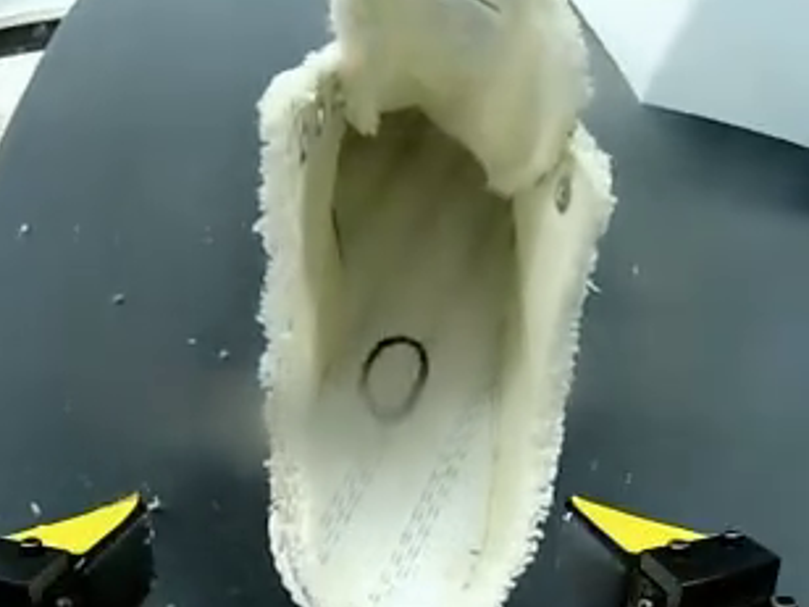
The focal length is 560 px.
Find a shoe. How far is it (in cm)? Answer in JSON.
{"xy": [424, 298], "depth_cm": 20.6}
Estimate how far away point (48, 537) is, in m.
0.08
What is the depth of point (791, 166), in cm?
32.1
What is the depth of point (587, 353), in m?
0.22
